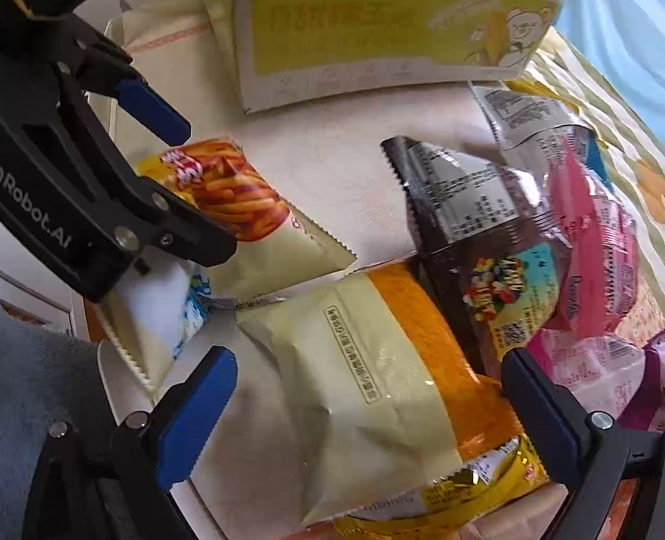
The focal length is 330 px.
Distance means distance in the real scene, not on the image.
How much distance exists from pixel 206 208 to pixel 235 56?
4.86 inches

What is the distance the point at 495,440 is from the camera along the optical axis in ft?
0.315

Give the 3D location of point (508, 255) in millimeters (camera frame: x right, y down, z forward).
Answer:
(69, -5, 114)

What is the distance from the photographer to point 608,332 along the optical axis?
5.04 inches

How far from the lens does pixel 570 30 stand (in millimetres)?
826

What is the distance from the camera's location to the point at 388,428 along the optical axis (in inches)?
3.76

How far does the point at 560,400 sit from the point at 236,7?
0.220 meters

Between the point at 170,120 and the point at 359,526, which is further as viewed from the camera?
the point at 170,120

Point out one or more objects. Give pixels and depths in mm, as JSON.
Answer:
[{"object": "open yellow-green cardboard box", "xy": [381, 26], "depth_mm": 168}, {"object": "yellow bag", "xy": [445, 501], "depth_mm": 96}, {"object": "dark chocolate bag", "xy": [477, 227], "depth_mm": 116}]

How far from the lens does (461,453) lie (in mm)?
94

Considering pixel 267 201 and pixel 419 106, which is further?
pixel 419 106

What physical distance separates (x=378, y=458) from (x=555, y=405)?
0.059 m

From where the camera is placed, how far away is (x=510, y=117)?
0.588 ft

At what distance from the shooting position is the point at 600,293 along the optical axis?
12.6cm

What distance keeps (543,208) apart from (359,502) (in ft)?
0.453

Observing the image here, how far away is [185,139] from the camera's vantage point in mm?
162

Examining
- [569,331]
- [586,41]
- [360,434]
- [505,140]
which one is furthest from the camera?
[586,41]

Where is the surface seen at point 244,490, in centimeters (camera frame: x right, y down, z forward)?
(-4.6, 10.8, 12.8)
